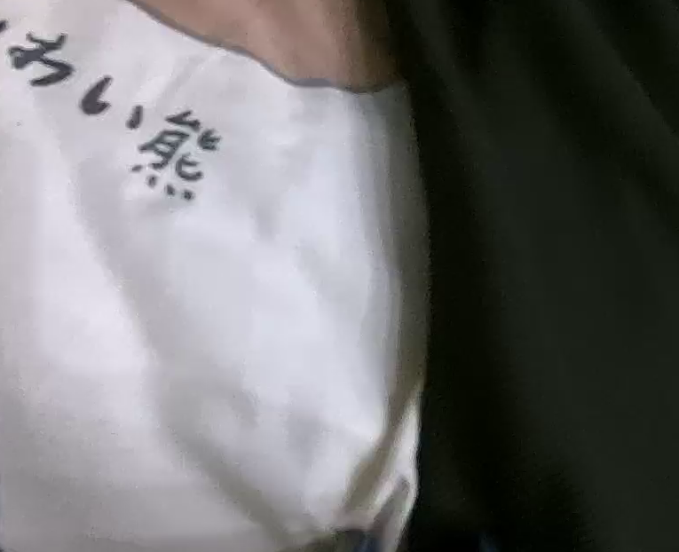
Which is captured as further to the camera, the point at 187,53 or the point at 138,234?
the point at 187,53

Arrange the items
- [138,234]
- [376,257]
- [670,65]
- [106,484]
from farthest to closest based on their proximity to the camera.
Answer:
[670,65], [376,257], [138,234], [106,484]

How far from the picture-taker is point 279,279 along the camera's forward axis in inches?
6.60

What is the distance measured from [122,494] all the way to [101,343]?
0.04m

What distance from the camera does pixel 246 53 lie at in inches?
7.47

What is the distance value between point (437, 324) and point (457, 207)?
3.4 centimetres

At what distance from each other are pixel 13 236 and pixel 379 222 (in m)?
0.10

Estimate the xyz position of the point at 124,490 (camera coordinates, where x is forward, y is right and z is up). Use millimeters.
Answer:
(135, -49, -45)

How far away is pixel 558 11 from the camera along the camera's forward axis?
0.21 meters

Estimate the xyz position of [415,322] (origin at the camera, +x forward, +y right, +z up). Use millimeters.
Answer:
(179, 21, -13)

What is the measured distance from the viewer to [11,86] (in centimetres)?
15.6

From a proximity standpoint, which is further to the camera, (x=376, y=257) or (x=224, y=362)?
(x=376, y=257)

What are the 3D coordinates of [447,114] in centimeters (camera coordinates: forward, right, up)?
(19.3, 3.1, 4.9)

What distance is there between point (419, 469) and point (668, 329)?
10.3 centimetres

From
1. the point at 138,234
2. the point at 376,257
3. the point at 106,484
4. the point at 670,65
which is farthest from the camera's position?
the point at 670,65

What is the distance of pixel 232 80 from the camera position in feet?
0.60

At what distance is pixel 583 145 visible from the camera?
21.0 centimetres

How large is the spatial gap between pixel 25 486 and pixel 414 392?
10.1 centimetres

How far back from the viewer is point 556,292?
18.7 centimetres

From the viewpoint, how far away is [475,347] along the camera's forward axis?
16.9 centimetres

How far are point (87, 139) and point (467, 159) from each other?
10.6cm

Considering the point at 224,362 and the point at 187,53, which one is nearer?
the point at 224,362

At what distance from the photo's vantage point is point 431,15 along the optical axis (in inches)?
8.20
